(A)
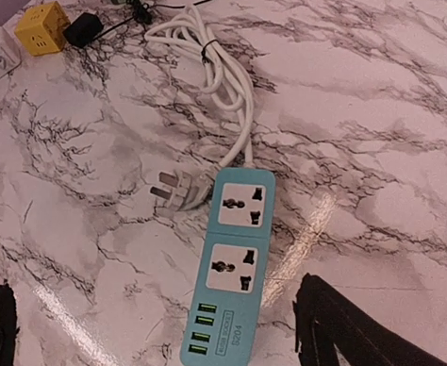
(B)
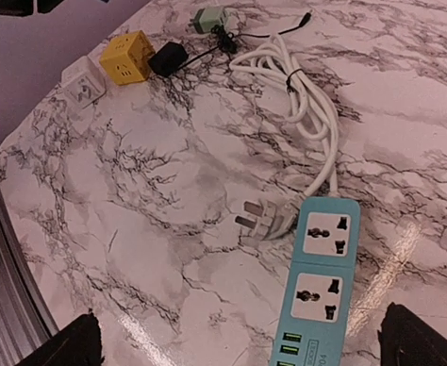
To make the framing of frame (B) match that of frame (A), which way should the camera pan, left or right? right
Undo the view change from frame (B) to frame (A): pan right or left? left
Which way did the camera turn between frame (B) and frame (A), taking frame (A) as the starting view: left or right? left
